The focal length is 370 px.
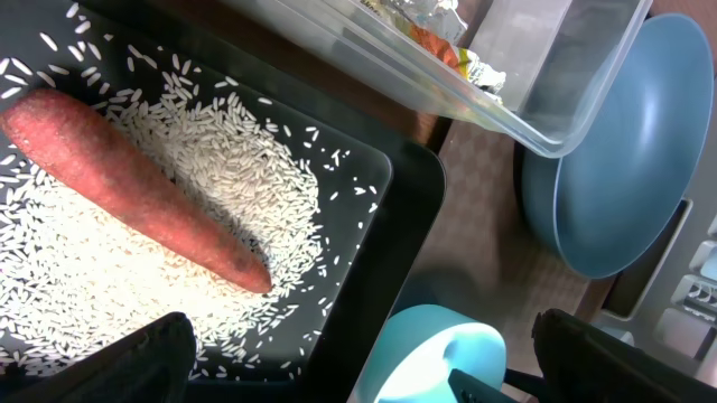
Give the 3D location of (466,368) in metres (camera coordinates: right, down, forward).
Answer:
(0.087, 0.138, 0.299)

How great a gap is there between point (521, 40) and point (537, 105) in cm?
4.5

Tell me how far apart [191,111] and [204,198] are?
4.2 centimetres

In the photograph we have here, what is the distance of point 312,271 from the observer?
224 millimetres

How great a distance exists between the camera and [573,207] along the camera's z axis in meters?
0.33

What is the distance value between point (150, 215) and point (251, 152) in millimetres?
57

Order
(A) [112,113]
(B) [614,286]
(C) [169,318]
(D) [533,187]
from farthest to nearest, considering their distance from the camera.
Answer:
(B) [614,286] > (D) [533,187] > (A) [112,113] > (C) [169,318]

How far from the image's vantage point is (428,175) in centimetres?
20.8

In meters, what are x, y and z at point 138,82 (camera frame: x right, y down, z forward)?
(-0.095, -0.051, 0.154)

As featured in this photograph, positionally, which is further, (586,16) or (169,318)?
(586,16)

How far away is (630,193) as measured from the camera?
34.4cm

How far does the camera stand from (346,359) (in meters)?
0.23

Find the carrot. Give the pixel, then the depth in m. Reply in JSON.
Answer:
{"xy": [133, 184], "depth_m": 0.142}

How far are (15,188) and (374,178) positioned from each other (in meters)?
0.17

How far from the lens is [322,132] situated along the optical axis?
20.0 centimetres

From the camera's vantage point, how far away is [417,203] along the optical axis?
0.711 feet

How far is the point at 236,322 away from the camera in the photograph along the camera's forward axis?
21.0 cm

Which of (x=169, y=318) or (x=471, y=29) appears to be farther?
(x=471, y=29)
